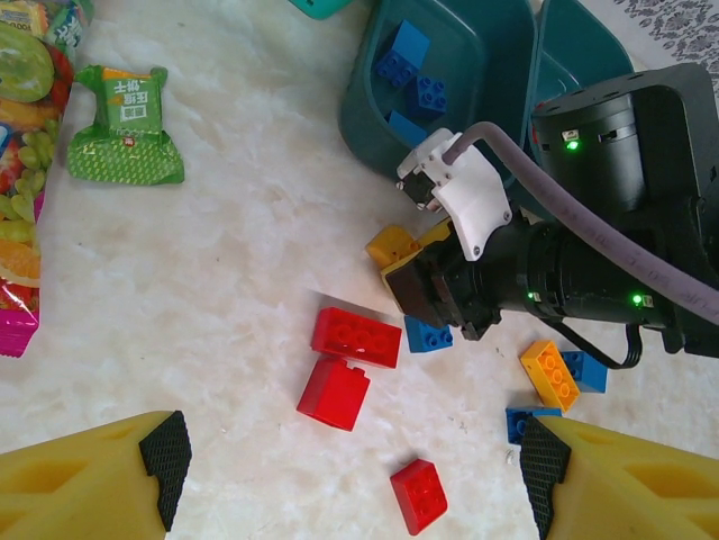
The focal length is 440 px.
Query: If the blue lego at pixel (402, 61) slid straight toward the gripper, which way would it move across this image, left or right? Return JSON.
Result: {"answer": "left"}
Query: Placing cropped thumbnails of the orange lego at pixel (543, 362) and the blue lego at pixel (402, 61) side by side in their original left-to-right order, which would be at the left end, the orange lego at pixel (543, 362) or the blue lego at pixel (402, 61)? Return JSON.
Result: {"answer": "the blue lego"}
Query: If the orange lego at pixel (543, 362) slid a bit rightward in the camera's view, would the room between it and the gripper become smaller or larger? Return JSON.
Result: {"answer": "larger"}
